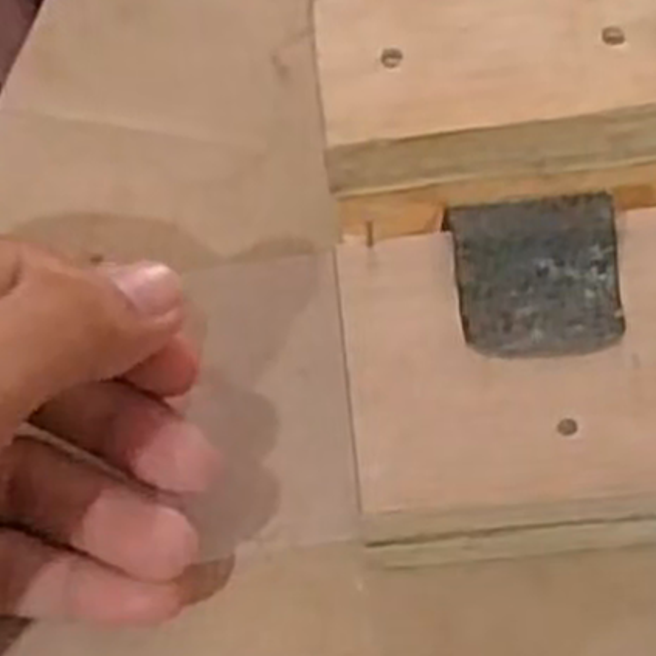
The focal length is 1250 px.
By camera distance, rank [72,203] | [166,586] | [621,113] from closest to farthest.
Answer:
[166,586]
[621,113]
[72,203]

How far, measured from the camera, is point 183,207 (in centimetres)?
31.1

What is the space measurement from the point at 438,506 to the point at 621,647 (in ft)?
0.175

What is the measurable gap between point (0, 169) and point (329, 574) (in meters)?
0.134

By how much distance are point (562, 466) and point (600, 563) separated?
36 millimetres

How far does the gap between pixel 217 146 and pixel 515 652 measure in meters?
0.147

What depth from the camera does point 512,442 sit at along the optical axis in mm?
234

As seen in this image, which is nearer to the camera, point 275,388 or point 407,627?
point 407,627

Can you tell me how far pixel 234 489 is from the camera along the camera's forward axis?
0.272 meters

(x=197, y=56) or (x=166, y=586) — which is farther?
(x=197, y=56)

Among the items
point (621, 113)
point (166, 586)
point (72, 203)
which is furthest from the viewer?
point (72, 203)

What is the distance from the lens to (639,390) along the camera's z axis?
23.6 centimetres

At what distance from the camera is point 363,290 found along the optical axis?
0.251 metres

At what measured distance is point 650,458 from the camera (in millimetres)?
230

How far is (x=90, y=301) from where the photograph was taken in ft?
0.751

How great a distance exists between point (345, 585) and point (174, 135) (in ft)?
0.416

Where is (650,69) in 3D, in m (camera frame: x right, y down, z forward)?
(0.071, -0.057, 0.273)

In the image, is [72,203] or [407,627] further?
[72,203]

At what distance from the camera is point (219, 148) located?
32.0 centimetres

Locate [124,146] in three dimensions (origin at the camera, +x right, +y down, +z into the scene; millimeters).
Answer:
(-51, -45, 322)

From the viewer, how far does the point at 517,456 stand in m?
0.233

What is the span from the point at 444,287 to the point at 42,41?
14.9cm

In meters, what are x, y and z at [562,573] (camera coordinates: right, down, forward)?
(0.049, 0.051, 0.256)
